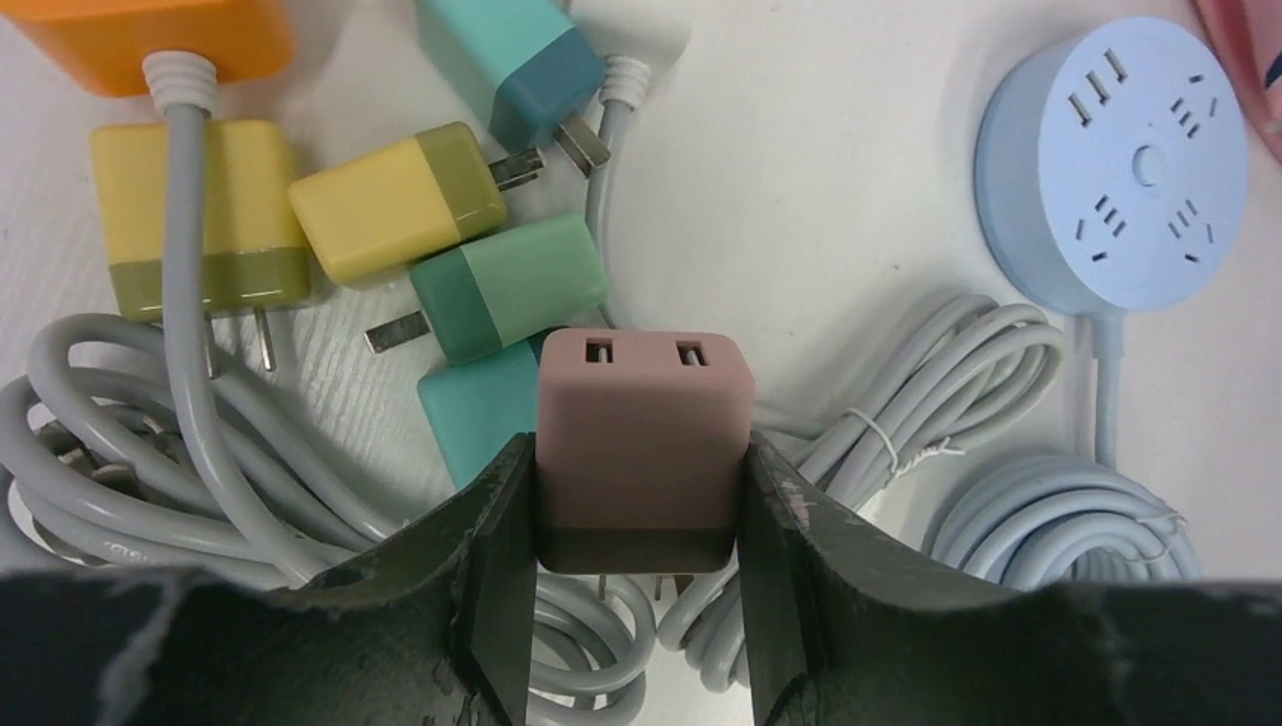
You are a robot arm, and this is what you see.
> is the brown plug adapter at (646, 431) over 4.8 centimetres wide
Nope
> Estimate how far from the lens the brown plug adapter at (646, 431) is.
Approx. 118 millimetres
